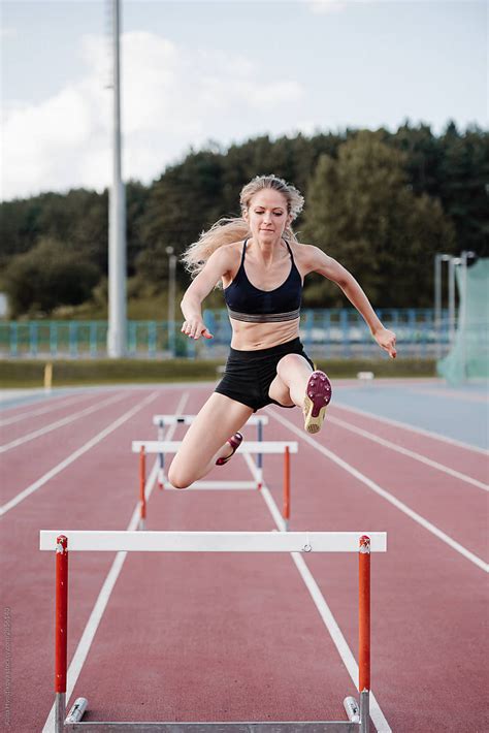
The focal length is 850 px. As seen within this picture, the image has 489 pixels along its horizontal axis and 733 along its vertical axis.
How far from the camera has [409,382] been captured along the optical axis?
36.9 meters

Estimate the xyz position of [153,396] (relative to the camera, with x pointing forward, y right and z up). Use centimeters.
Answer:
(2703, -290, -97)

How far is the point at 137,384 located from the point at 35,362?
4.22 m

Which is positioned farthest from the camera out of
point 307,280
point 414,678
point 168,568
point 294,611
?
point 307,280

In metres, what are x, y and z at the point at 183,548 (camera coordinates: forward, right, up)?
(3.63, -0.26, -0.78)

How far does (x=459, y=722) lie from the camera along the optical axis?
3.98 m

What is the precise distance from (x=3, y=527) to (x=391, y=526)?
3703mm

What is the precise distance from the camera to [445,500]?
9.48 meters

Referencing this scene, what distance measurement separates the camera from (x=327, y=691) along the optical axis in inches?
171

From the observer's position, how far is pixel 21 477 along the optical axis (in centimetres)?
1099

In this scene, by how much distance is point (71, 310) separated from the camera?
74.7m

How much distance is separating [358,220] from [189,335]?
194ft

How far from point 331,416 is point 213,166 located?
5783cm

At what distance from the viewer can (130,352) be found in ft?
159

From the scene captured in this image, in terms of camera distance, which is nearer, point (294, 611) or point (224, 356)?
point (294, 611)

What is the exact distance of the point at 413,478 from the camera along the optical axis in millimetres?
10992

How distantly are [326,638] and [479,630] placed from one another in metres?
0.98

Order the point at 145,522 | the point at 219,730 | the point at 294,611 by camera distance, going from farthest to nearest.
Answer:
1. the point at 145,522
2. the point at 294,611
3. the point at 219,730

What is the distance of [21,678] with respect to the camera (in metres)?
4.50

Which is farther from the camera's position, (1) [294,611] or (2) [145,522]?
(2) [145,522]

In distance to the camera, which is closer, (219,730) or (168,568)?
(219,730)

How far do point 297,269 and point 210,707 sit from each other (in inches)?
84.1

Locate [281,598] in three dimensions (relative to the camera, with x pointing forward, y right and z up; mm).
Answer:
(5953, 256, -1618)
